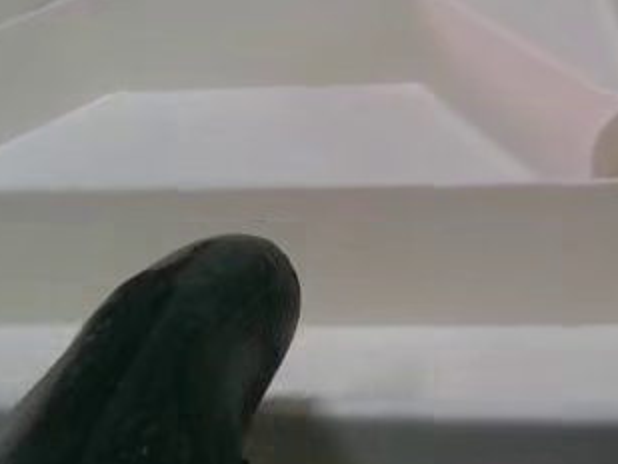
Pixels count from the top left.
Of the spot at pixel <313, 427> and the spot at pixel <121, 379>, the camera is farther from the spot at pixel <313, 427>.
From where the picture was taken, the spot at pixel <23, 425> is about 2.7 inches away.
In this image, the depth of the spot at pixel <427, 101> is roughly 7.9 inches.
